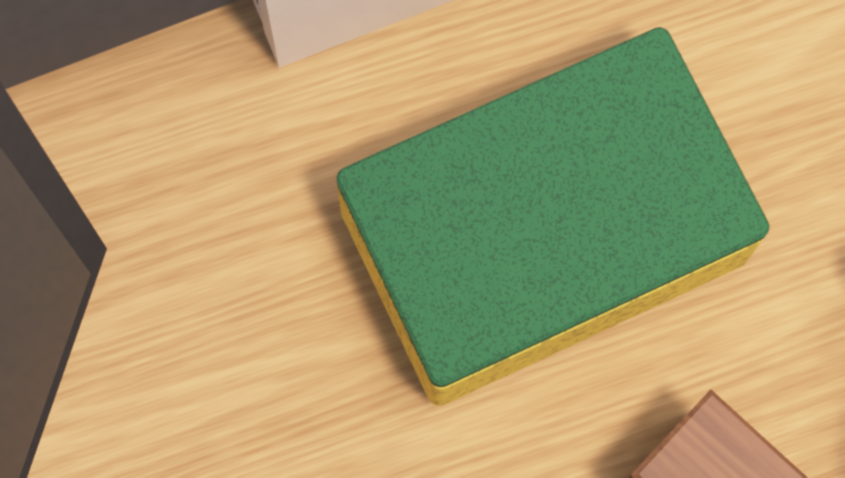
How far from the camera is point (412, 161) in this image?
1.848 ft

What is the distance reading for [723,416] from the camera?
0.541m

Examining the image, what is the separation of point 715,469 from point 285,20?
0.569ft

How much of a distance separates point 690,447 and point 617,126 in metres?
0.092

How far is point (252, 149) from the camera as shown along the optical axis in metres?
0.606

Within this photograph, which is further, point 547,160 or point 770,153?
point 770,153

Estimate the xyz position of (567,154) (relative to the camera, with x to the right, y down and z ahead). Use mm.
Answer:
(40, -23, 564)

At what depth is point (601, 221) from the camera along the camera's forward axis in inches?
22.04

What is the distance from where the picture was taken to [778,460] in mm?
538

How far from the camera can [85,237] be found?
47.4 cm

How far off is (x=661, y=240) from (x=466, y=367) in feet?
0.212

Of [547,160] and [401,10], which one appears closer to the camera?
[547,160]

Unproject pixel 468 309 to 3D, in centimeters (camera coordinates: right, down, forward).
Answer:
(1.3, 1.9, 55.4)

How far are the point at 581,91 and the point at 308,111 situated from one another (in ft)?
0.291

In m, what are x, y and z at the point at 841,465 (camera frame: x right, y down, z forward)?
(0.121, 0.065, 0.586)

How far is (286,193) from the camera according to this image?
603 millimetres

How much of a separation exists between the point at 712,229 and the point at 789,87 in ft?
0.244

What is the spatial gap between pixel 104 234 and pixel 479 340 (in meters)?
0.123

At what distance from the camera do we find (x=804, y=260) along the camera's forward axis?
60.0 cm

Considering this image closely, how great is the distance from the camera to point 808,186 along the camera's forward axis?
605mm
